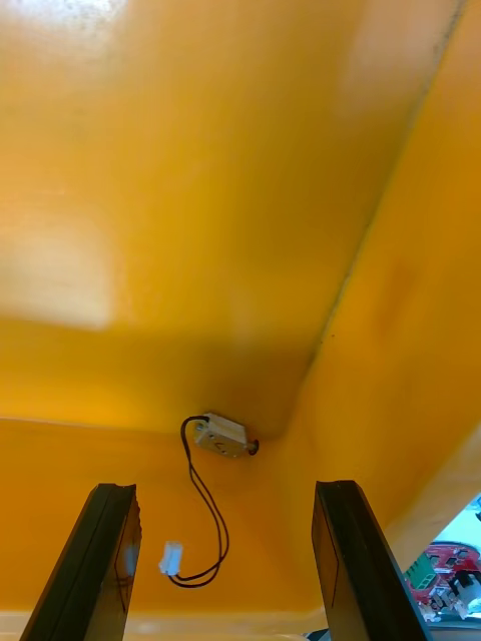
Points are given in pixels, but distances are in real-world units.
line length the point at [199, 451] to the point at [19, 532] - 71 millimeters
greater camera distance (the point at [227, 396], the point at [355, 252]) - the point at [227, 396]
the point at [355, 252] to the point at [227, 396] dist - 76 millimeters
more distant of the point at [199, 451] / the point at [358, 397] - the point at [199, 451]
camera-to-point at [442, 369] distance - 91 millimeters
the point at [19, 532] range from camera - 131 millimeters
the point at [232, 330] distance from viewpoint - 145 millimeters
